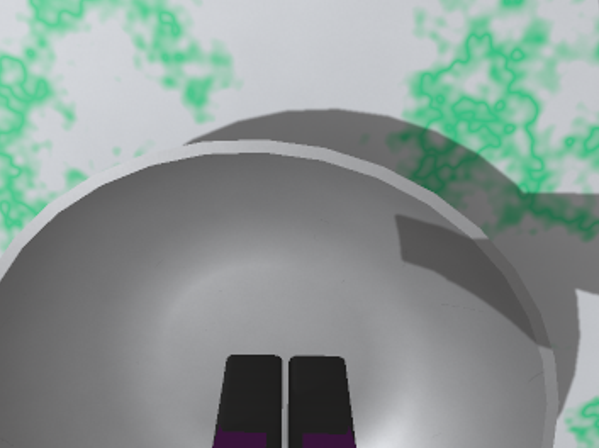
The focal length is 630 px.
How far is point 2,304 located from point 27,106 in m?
0.056

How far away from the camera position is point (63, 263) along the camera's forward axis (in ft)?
0.569

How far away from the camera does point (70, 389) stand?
197mm

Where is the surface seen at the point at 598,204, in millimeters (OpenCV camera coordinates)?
(86, -6, 185)

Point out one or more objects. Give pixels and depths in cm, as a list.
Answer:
- bowl (255, 274): 19.2 cm

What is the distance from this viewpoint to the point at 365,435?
8.37 inches

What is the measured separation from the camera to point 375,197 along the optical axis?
16.2 centimetres

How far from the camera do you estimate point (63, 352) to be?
19.2 centimetres

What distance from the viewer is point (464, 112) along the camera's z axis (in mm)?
176

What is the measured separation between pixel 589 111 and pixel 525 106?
0.018m

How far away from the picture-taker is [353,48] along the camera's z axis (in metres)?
0.170

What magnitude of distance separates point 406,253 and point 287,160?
0.159 feet

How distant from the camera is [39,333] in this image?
18.3cm

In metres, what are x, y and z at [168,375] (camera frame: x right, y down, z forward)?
(-0.043, 0.049, 0.207)
